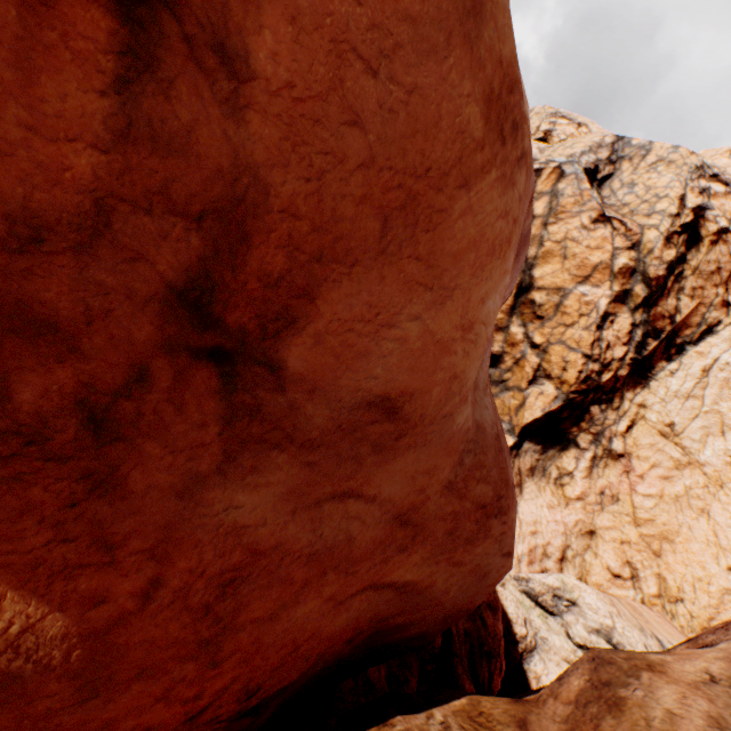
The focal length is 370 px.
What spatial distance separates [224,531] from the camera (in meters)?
2.33

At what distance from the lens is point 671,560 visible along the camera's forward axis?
719 inches

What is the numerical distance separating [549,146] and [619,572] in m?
24.8

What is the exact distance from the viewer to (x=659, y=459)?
19484mm

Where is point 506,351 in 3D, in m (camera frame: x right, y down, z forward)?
(8.20, -0.83, 21.23)

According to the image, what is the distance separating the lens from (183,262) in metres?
1.81

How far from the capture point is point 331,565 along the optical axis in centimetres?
314

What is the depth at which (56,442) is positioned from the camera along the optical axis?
1.72 m

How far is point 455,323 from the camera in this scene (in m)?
2.89

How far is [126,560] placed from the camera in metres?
2.01

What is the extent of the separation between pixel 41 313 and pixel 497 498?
5062 millimetres

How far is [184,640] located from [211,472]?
46.8 inches

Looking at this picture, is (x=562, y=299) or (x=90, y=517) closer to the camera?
(x=90, y=517)

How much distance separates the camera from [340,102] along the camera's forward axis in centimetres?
175

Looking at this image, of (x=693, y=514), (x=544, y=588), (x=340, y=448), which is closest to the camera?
(x=340, y=448)

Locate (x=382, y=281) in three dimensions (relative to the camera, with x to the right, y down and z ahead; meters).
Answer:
(0.11, -0.55, 2.38)

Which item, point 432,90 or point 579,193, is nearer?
point 432,90

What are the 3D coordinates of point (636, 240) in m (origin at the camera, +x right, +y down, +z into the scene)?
(13.81, -6.37, 18.61)

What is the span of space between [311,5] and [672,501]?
25211 millimetres

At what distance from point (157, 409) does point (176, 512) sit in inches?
25.0

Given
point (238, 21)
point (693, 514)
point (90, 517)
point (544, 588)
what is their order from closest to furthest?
point (238, 21) < point (90, 517) < point (544, 588) < point (693, 514)

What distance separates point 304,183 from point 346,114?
0.38 meters
